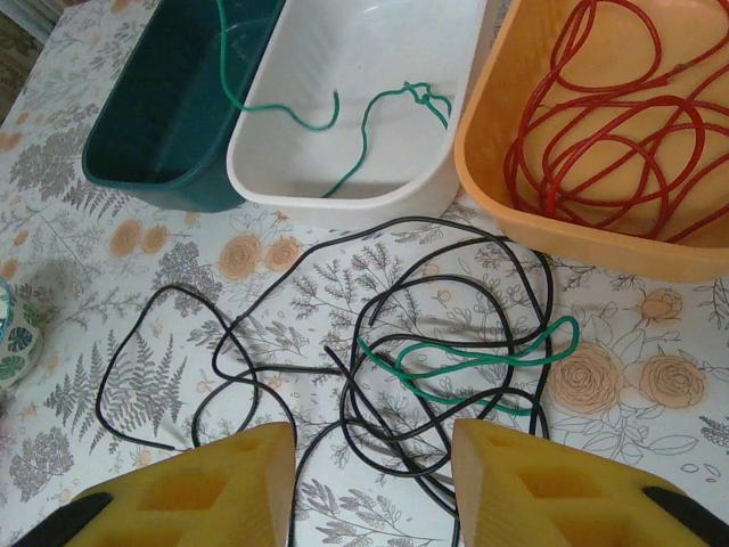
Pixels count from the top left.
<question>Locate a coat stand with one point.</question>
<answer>This image doesn't seem to have a coat stand in it.</answer>
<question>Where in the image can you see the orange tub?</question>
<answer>column 535, row 194</answer>
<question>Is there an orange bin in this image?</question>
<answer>Yes.</answer>
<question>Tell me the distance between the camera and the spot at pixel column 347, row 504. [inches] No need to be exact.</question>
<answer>About 10 inches.</answer>
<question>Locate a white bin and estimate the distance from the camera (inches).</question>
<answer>column 342, row 46, 16 inches</answer>
